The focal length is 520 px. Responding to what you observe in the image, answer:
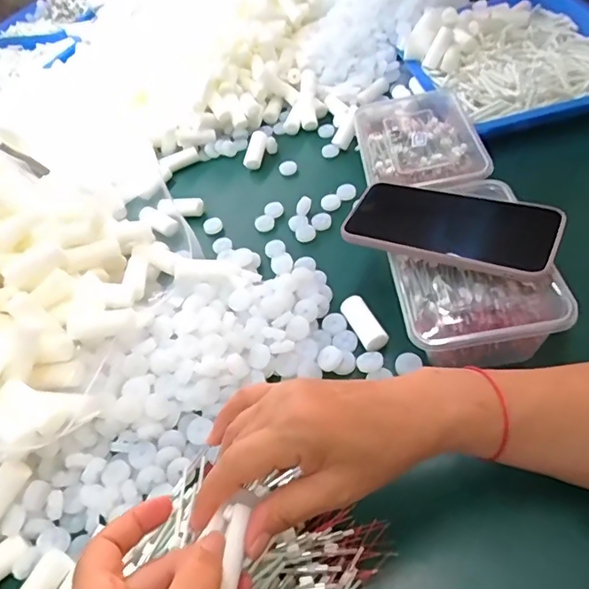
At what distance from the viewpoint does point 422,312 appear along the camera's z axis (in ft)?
1.29

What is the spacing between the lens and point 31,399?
389 millimetres

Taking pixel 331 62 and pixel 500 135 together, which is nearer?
pixel 500 135

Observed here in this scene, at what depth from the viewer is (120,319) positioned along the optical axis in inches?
16.22

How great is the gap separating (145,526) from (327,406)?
0.12m

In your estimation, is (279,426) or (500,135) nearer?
(279,426)

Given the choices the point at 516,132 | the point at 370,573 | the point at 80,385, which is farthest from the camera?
the point at 516,132

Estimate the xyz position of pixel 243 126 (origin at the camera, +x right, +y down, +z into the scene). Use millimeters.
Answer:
(-67, -222, 689)

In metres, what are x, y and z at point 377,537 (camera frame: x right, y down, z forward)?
(0.052, 0.154, 0.329)

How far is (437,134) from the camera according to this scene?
53.3cm

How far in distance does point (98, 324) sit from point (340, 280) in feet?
0.73

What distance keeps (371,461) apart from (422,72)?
1.858 ft

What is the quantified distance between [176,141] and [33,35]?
27.63 inches

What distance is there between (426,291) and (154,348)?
22.6 cm

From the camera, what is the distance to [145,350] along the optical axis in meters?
0.43

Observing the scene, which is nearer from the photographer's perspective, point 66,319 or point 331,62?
point 66,319

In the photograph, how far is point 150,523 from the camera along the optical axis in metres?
0.28

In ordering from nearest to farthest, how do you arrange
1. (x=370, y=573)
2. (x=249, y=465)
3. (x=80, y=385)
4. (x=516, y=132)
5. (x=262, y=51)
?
(x=249, y=465) < (x=370, y=573) < (x=80, y=385) < (x=516, y=132) < (x=262, y=51)

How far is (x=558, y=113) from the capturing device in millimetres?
562

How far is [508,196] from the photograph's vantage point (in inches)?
17.04

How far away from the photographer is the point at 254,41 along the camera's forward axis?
2.383ft

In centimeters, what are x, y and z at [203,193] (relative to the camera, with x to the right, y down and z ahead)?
(-11.6, -12.9, 66.7)

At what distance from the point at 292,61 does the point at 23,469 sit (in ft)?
2.08
